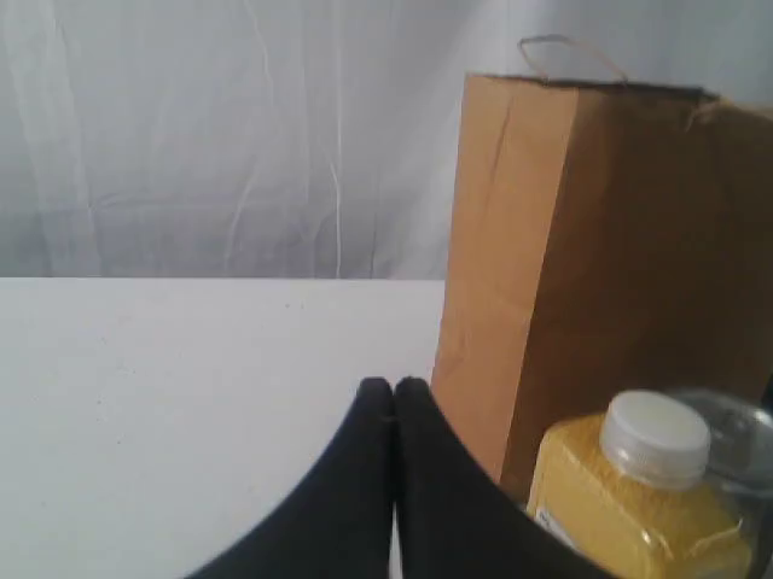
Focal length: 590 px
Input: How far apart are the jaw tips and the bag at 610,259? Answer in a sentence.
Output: Measured from the fingertips, the bag is 0.271 metres away.
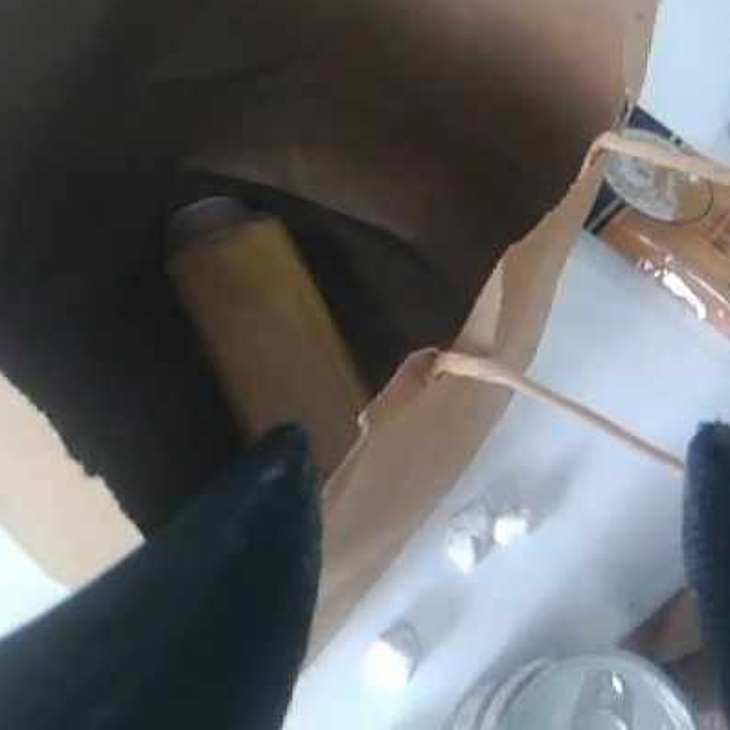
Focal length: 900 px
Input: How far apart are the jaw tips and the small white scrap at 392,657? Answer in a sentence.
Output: Measured from the fingertips, the small white scrap at 392,657 is 0.310 metres away.
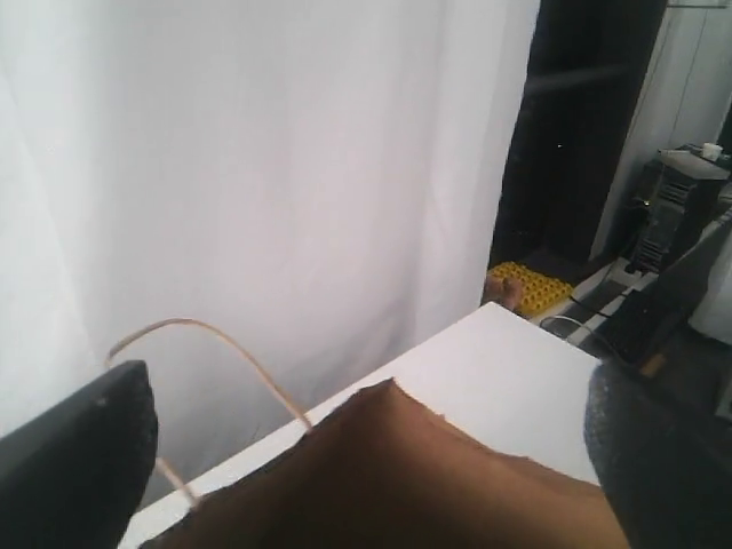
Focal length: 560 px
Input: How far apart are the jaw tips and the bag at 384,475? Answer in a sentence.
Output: Measured from the fingertips, the bag is 0.243 metres away.
